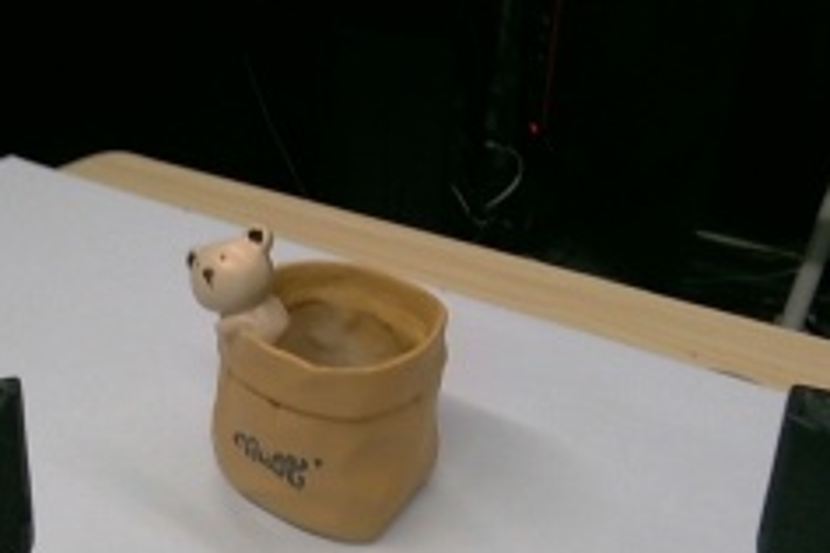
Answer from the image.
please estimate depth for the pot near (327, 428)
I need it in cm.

Approximately 24.4 centimeters

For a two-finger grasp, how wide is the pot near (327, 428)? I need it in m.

Approximately 0.076 meters

